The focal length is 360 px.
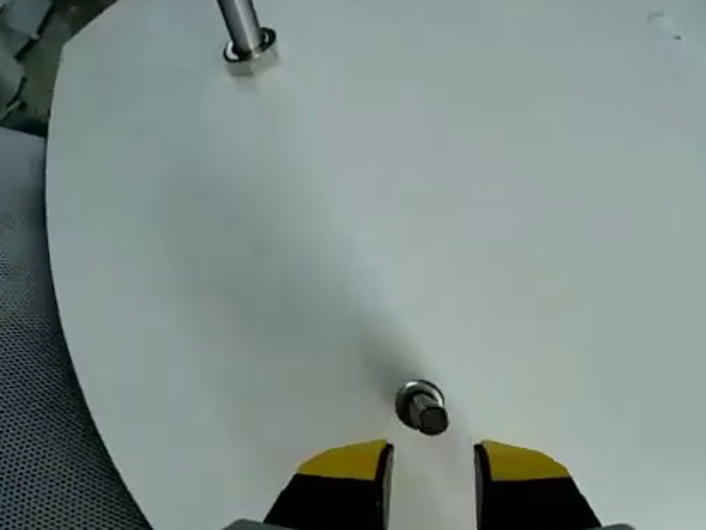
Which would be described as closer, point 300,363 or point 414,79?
point 300,363

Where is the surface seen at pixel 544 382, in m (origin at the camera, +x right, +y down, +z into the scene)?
(0.090, 0.056, 0.148)

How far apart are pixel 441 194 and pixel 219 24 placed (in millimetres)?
247

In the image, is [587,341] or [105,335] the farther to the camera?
[105,335]

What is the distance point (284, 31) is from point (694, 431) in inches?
15.46

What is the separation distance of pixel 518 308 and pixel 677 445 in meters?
0.138

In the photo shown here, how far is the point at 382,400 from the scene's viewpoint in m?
0.154

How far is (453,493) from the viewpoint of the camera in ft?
0.454

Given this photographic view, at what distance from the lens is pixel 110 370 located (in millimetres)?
171

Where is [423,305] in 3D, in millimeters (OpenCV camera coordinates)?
(32, 19, 165)

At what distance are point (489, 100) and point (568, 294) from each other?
127mm

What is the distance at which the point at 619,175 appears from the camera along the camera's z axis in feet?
0.572

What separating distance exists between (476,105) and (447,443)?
0.189 meters

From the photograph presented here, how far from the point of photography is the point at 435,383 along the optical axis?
0.154 m

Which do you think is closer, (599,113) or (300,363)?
(300,363)

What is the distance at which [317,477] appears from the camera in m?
0.078

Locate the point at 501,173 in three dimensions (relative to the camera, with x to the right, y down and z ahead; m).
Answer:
(0.079, -0.051, 0.180)

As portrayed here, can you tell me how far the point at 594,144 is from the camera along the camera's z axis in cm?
18.2

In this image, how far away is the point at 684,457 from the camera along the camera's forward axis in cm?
12.1

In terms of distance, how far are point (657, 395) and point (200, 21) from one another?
17.44 inches

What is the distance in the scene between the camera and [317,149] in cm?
19.4
